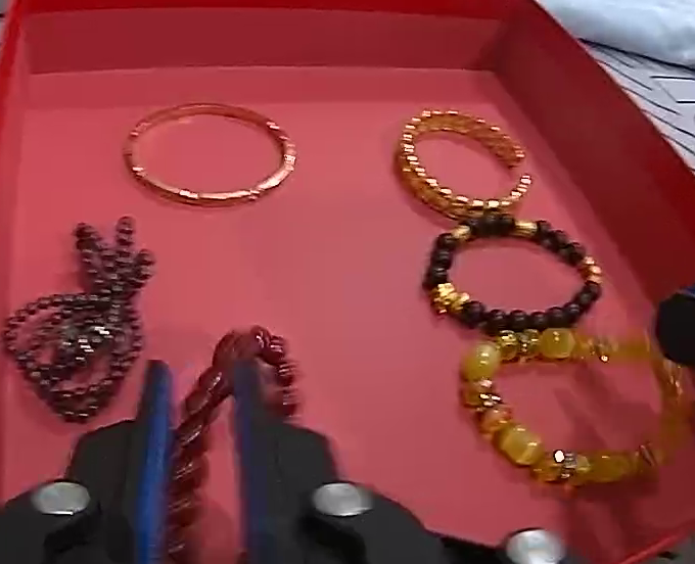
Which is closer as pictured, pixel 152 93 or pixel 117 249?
pixel 117 249

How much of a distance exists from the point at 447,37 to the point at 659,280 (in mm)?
150

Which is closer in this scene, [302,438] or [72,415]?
[302,438]

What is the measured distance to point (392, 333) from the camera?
0.645 ft

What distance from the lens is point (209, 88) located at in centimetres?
24.9

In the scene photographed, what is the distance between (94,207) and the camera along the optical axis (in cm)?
19.7

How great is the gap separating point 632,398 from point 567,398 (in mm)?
28

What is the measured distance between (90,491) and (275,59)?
0.751 ft

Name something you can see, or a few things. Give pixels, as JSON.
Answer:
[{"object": "dark red bead bracelet", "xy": [194, 459]}, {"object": "black bead bracelet", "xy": [509, 277]}, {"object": "yellow bead bracelet", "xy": [560, 410]}, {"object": "thin gold bangle", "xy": [210, 165]}, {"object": "gold chain bracelet", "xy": [458, 165]}, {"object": "dark purple bead strand", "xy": [80, 338]}]

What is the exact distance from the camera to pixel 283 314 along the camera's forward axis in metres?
0.191

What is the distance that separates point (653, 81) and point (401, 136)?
23.4 cm

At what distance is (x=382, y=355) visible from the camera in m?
0.191

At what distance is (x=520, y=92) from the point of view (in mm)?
297

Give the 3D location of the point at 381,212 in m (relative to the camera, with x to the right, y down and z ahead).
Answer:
(0.013, -0.025, 0.230)

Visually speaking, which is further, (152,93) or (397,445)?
(152,93)

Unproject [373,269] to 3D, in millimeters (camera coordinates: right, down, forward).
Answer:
(9, -4, 211)

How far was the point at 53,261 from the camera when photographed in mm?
180

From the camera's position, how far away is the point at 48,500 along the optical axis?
0.240 feet
